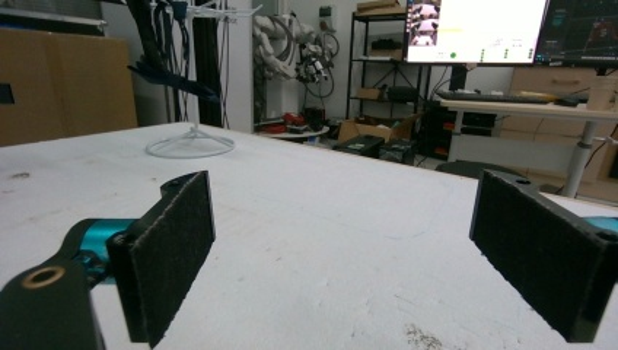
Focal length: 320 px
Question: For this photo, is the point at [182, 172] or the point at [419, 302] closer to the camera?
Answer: The point at [419, 302].

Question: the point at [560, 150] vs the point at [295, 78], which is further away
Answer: The point at [295, 78].

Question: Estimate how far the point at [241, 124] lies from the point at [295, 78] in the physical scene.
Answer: 2.4 ft.

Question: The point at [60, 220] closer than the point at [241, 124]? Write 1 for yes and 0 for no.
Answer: 1

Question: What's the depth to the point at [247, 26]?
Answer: 7.6 ft.

